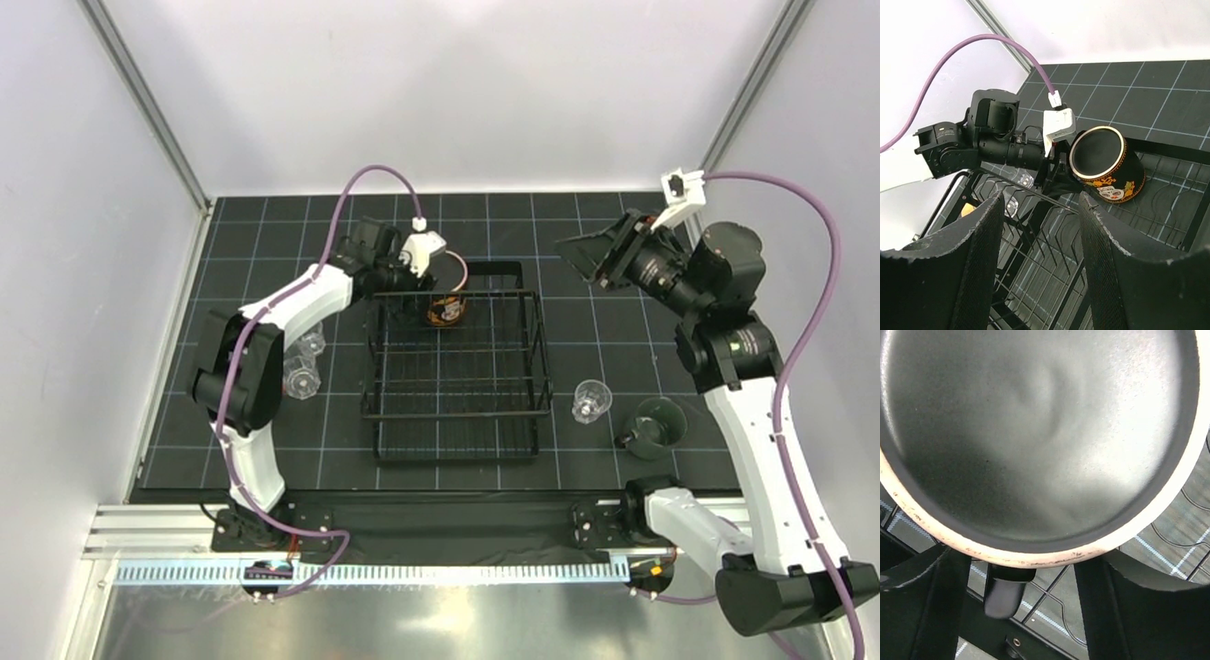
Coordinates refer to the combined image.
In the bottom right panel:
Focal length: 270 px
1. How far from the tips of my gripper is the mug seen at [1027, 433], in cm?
Roughly 7.9 centimeters
